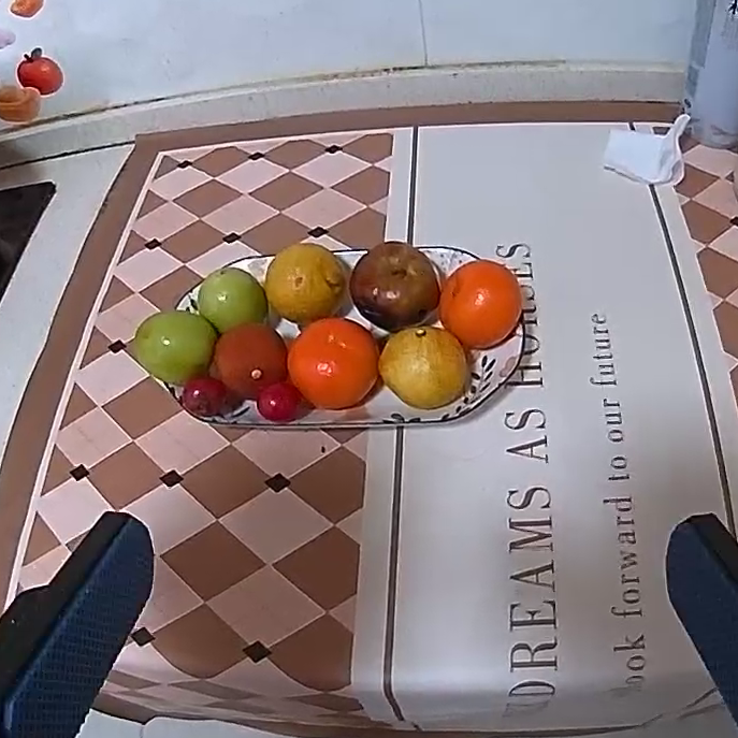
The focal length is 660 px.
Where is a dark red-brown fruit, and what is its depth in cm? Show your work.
Position in the image: (396, 285)
Opposite edges: (365, 318), (428, 255)
Size in pixels = √((428 - 365)² + (318 - 255)²) = 89 px
Physical size ≈ 6.3 cm
Distance = focal length × physical size / size in pixels = 660 × 6.3 / 89 = 46.7 cm
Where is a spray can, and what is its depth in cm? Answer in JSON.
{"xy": [732, 30], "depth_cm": 50.6}
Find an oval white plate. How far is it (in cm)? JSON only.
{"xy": [498, 374], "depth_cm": 46.0}
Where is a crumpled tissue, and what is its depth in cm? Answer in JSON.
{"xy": [649, 154], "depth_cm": 59.7}
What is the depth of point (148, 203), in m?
0.648
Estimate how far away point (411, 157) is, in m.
0.642
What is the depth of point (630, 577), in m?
0.385
